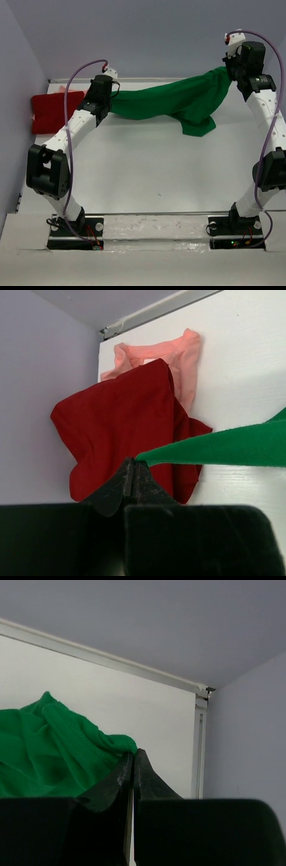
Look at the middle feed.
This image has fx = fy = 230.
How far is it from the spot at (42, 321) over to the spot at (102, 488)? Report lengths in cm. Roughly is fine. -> About 46 cm
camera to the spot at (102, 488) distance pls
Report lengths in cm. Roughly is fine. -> About 9 cm
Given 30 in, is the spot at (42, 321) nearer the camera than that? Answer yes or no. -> Yes
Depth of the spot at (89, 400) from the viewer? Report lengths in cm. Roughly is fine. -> About 38 cm
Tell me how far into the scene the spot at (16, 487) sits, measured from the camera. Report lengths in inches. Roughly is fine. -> About 15 in
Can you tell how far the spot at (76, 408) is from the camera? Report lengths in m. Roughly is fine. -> About 0.40 m
